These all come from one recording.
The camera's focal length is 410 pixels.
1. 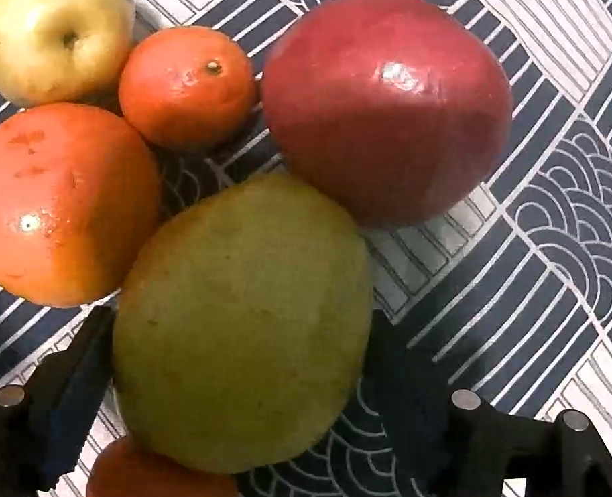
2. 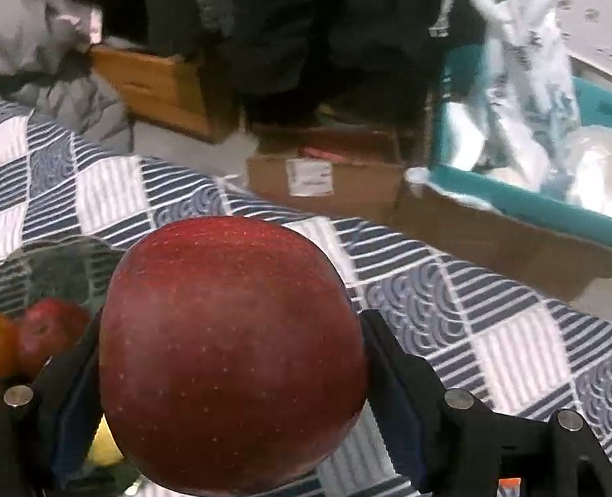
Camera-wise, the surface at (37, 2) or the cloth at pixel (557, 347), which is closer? The cloth at pixel (557, 347).
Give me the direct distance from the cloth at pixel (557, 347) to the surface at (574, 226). About 0.200 m.
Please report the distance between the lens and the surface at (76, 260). About 0.348 m.
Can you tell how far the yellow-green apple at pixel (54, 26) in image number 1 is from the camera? About 0.091 m.
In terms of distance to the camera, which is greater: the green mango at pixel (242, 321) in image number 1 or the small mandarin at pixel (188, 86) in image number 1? The small mandarin.
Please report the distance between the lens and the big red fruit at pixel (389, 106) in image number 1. About 0.090 m.
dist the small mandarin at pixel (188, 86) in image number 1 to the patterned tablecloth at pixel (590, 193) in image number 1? About 0.169 m.
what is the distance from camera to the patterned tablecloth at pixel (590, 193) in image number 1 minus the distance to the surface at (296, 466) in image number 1 About 0.021 m.
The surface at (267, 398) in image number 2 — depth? About 0.072 m.
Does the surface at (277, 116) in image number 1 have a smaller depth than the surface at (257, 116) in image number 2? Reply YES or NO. YES.
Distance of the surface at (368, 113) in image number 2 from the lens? About 0.762 m.
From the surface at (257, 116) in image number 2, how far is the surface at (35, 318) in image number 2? About 0.641 m.
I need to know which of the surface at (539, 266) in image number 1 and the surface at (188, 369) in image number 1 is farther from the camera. The surface at (539, 266) in image number 1.
